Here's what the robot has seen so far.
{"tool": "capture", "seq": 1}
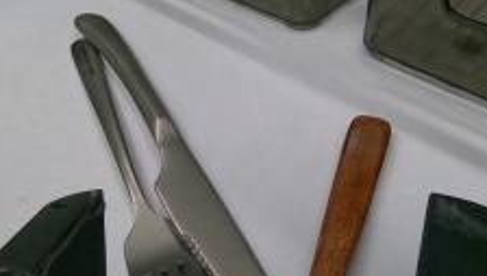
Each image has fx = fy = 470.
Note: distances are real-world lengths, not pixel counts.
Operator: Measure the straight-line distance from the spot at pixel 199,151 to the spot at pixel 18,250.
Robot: Straight line: 0.127 m.
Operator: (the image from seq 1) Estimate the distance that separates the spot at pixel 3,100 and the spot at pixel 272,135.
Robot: 0.140 m
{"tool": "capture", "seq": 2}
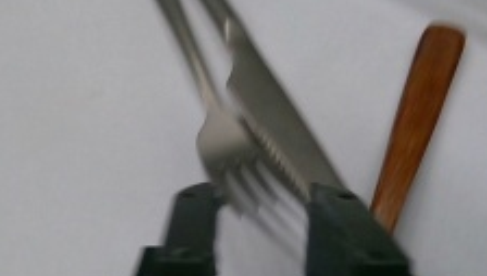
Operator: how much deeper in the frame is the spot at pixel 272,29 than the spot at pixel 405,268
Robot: 0.141 m, approximately.
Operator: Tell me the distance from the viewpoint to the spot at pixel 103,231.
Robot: I'd say 0.161 m.
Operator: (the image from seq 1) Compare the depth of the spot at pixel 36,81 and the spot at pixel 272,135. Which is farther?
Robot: I'd go with the spot at pixel 36,81.
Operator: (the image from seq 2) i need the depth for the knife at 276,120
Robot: That's 0.176 m.
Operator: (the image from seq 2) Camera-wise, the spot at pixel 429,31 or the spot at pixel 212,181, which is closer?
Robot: The spot at pixel 212,181 is closer to the camera.
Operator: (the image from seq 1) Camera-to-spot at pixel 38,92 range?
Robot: 0.236 m from the camera.
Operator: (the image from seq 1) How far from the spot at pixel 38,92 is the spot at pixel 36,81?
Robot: I'd say 0.009 m.
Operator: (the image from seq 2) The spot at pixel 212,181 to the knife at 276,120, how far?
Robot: Estimated: 0.033 m.
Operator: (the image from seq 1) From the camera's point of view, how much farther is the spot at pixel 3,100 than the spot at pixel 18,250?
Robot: Around 0.164 m, I think.
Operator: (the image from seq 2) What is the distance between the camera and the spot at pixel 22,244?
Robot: Depth: 0.162 m.
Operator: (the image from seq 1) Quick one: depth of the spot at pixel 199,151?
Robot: About 0.196 m.
